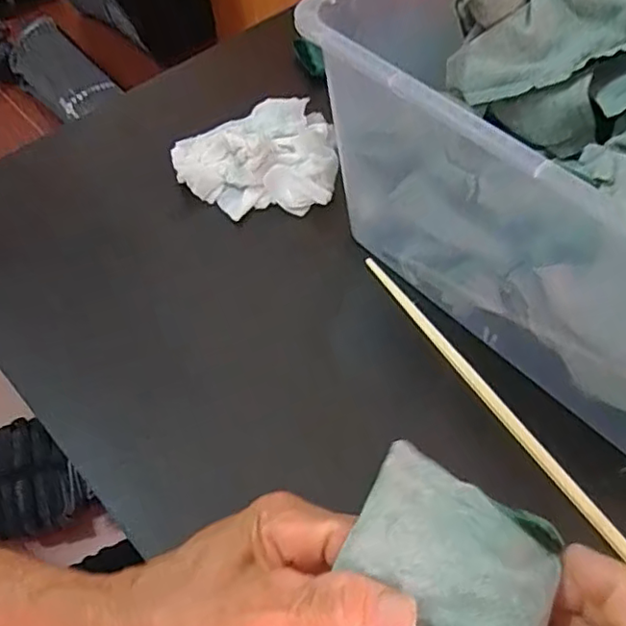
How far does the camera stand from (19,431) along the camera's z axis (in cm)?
109.5

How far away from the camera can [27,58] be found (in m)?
0.850

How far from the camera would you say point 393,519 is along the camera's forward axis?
8.27 inches

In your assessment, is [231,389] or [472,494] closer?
[472,494]

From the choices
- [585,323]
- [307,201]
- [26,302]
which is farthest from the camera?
[26,302]

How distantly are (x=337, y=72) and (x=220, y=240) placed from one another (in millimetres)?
175

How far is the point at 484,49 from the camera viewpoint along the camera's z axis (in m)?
0.359

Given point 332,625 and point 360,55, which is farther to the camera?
point 360,55

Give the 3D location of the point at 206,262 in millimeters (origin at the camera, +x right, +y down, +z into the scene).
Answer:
(-81, -37, 459)

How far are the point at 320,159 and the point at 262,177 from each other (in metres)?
0.041

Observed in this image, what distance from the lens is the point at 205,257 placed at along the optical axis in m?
0.455

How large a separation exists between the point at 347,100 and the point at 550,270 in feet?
0.426

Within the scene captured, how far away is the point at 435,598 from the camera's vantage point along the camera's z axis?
0.206 meters

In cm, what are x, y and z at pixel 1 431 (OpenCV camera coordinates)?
(-59.3, 22.5, 110.9)

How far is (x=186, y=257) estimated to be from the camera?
1.482 feet

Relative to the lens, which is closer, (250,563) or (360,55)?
(250,563)

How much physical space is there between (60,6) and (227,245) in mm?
737

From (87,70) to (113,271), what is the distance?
1.780 ft

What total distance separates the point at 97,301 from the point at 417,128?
298 millimetres

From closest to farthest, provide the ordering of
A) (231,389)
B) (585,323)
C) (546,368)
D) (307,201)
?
1. (585,323)
2. (546,368)
3. (307,201)
4. (231,389)

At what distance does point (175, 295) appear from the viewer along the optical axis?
482 mm

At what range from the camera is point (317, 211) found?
0.420 meters

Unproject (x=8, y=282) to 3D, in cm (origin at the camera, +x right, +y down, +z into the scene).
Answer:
(-22.5, -2.2, 44.3)
